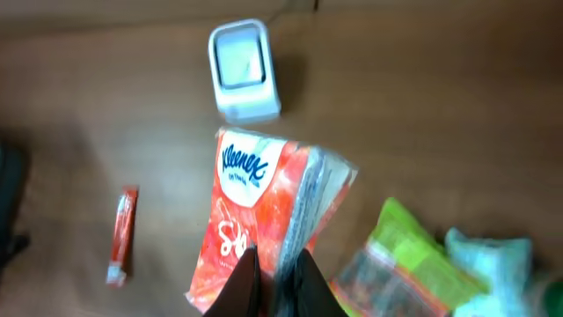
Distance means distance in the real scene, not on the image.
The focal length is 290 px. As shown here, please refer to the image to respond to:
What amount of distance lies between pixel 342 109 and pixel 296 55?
0.126m

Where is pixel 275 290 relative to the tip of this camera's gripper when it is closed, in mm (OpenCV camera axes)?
(-1, 3, -13)

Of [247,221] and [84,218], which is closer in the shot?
[247,221]

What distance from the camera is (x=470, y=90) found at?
412mm

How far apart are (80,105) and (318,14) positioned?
486 mm

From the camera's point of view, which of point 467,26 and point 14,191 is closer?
point 467,26

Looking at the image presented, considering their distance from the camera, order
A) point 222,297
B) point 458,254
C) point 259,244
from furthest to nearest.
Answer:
1. point 458,254
2. point 259,244
3. point 222,297

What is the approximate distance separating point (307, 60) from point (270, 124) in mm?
125

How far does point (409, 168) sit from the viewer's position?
0.405 m

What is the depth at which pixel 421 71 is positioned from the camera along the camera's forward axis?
1.419 ft

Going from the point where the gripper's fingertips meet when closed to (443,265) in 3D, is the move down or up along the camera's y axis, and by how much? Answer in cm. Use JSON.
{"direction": "down", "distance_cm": 9.1}

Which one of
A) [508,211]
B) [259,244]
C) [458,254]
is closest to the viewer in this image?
[259,244]

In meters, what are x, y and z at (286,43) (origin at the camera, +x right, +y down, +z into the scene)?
(0.013, -0.196, 0.491)

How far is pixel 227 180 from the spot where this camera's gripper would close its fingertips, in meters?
0.037

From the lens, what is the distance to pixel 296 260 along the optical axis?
8.4 centimetres

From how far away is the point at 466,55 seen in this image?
1.391ft

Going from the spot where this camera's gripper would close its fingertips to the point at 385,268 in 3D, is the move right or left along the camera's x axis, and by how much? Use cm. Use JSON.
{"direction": "right", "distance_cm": 13.4}

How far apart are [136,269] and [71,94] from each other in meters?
0.377

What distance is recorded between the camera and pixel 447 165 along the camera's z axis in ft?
1.297

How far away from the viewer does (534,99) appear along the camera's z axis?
1.284 feet

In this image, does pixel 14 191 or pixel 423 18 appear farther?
pixel 14 191

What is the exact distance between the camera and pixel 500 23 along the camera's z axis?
424 millimetres

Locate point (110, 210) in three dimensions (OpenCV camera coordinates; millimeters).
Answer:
(-291, 92, 490)

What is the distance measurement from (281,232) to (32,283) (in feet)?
2.035

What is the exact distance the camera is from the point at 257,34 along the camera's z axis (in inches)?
16.09

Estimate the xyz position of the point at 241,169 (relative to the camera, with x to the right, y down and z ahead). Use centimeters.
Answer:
(-1.4, 0.4, 10.4)
